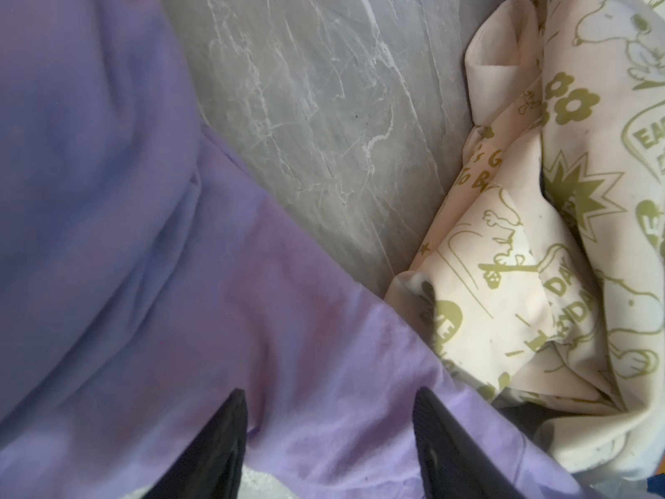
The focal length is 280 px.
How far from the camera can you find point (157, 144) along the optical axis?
9.1cm

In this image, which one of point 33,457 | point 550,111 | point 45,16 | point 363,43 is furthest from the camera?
point 363,43

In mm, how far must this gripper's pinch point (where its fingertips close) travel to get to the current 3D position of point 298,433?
30

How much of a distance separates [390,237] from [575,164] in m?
0.099

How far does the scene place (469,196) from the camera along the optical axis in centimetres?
18.0

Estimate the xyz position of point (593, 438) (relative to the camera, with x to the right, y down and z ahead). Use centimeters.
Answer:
(10.7, 7.2, 11.5)

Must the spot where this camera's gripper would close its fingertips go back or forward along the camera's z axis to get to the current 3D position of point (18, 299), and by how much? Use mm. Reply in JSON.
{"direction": "back", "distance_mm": 32}

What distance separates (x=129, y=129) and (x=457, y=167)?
8.31 inches

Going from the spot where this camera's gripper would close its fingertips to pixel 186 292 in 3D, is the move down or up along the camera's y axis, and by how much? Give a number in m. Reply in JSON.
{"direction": "up", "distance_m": 0.033}

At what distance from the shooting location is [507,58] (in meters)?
0.217

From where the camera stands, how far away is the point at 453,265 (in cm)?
13.3

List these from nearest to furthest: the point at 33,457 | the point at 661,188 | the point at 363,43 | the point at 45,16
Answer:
the point at 45,16 → the point at 33,457 → the point at 661,188 → the point at 363,43

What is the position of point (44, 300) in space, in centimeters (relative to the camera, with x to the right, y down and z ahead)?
(-6.9, 1.1, 6.7)

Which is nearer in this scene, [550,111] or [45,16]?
[45,16]

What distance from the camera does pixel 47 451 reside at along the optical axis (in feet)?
0.326

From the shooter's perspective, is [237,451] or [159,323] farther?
[159,323]

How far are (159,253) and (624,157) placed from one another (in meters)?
0.197

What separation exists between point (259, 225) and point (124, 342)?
6.3 cm

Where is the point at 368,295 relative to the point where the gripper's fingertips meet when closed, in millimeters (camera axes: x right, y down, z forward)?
(17, -30, 33)

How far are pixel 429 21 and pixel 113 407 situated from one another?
0.281m

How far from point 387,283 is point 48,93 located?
166mm

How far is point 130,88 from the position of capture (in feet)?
0.275

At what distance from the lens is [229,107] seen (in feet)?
0.459

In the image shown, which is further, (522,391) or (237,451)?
(522,391)

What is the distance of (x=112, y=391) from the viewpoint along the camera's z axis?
0.098m

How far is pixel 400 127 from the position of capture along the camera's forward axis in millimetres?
192

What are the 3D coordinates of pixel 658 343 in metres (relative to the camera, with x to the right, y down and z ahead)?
(0.126, 0.034, 0.108)
